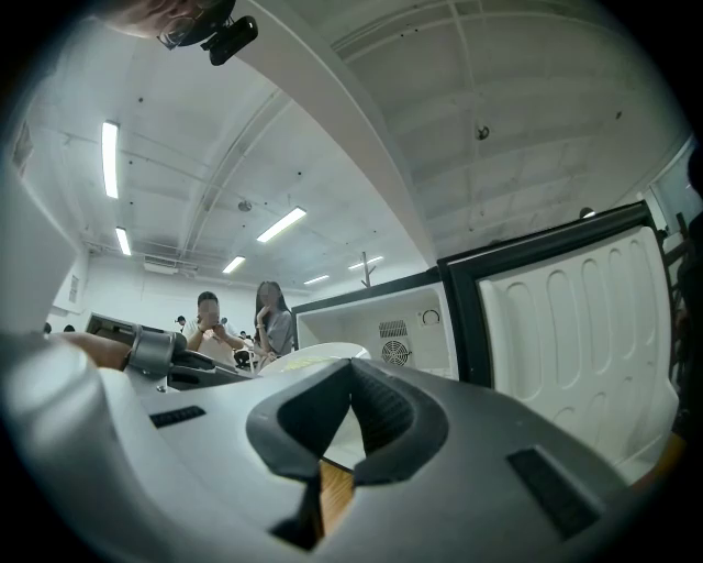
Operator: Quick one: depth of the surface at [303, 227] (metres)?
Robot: 3.95 m
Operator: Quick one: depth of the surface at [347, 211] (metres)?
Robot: 3.70 m
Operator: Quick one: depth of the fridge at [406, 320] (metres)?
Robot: 0.45 m
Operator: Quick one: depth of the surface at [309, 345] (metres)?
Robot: 0.43 m
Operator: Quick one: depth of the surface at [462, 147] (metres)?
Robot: 2.12 m
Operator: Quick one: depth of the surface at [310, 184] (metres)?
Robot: 2.77 m
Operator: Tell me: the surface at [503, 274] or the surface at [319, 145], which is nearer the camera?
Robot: the surface at [503, 274]
